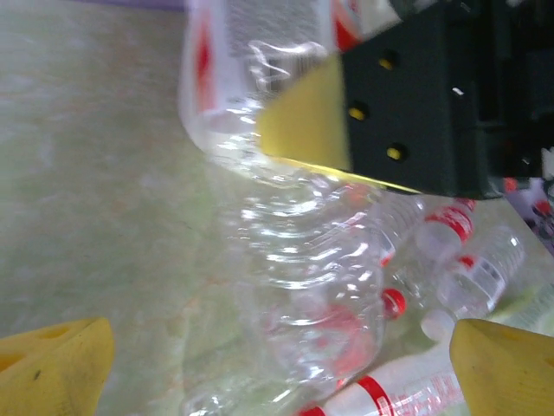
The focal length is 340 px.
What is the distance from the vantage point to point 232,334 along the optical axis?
0.32 m

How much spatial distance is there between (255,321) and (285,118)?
0.841 ft

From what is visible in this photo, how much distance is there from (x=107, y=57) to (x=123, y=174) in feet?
0.60

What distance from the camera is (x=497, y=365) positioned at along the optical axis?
74 millimetres

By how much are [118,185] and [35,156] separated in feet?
0.26

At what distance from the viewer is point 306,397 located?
31.2 cm

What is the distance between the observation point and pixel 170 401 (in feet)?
0.88

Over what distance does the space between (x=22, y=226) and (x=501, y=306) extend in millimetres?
542

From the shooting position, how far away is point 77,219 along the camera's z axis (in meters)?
0.31

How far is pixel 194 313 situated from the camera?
0.31 m

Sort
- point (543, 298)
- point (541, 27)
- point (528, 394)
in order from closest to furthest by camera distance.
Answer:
point (528, 394) < point (541, 27) < point (543, 298)

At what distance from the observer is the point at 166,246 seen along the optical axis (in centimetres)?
33.5

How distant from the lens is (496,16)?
9.8 cm

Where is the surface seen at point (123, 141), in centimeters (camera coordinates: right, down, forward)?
(-17.1, -7.3, 37.7)

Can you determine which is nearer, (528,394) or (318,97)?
(528,394)

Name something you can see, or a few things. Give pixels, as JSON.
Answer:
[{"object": "held bottle", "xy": [294, 260]}]

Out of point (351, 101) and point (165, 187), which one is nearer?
point (351, 101)

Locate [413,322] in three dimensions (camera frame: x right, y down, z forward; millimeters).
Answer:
(164, 138, 407)
